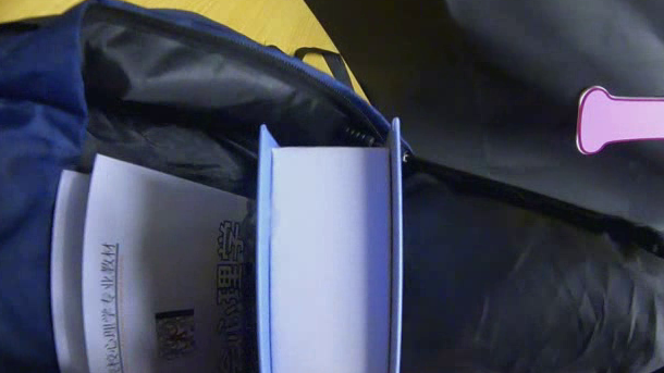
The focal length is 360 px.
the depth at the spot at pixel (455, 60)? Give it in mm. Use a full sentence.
Measured from the camera, the spot at pixel (455, 60) is 429 millimeters away.
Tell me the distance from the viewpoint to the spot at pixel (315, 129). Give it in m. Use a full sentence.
The estimated depth of the spot at pixel (315, 129) from the camera is 0.186 meters.
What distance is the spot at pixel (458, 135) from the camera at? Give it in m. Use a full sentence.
From the viewpoint of this photo, the spot at pixel (458, 135) is 0.564 meters away.
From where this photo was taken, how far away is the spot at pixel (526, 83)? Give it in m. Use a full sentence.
Seen from the camera, the spot at pixel (526, 83) lies at a depth of 0.418 meters.
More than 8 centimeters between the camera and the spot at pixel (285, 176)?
yes
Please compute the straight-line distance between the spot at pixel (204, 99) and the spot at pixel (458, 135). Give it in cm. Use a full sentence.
From the spot at pixel (204, 99) to the spot at pixel (458, 135) it is 50.1 centimeters.
